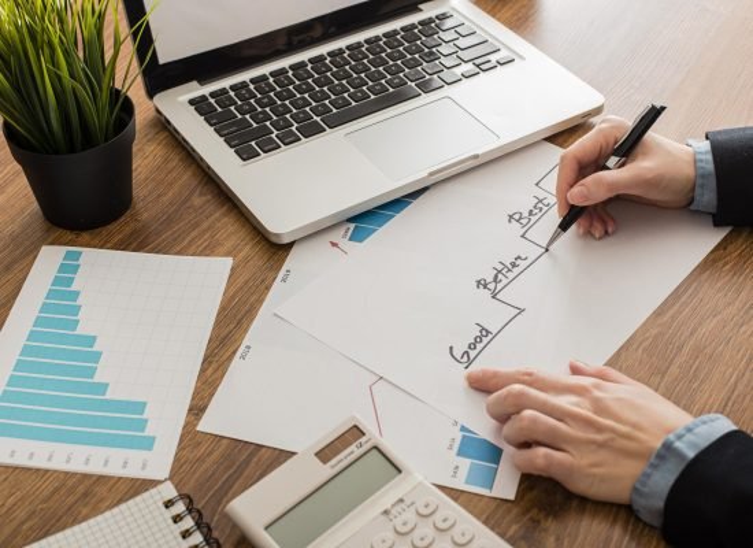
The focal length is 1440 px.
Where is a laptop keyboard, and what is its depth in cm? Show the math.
Pixel: (347, 84)
Edge pixels: (210, 125), (489, 40)
Size in the image = √((489 − 210)² + (125 − 40)²) = 292 px
Physical size ≈ 25.0 cm
Depth = focal length × physical size / size in the image = 1440 × 25.0 / 292 = 123.3 cm
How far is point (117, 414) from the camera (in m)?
1.01
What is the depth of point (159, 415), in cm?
101.3
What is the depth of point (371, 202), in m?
1.15
